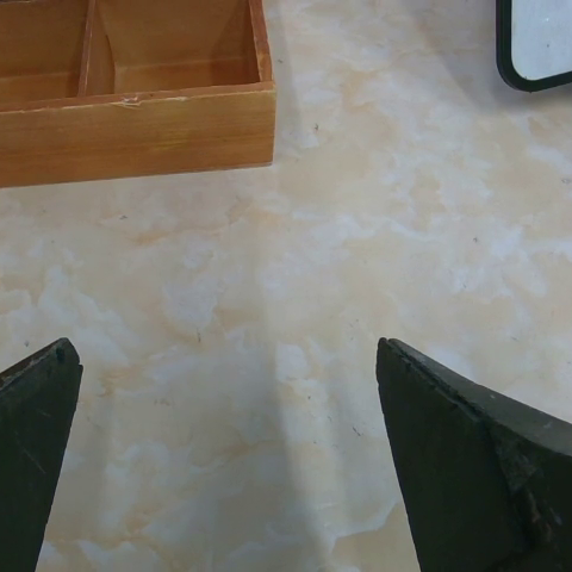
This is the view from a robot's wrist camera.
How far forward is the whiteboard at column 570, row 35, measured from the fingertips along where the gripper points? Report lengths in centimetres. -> 17.6 centimetres
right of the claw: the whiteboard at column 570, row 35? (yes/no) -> yes
